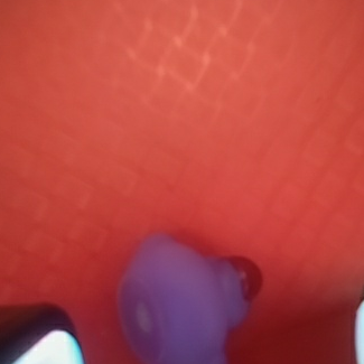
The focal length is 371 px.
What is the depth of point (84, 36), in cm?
8.7
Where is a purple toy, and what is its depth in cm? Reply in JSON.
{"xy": [178, 308], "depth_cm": 7.4}
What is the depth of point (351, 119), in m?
0.10
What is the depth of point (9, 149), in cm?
8.8
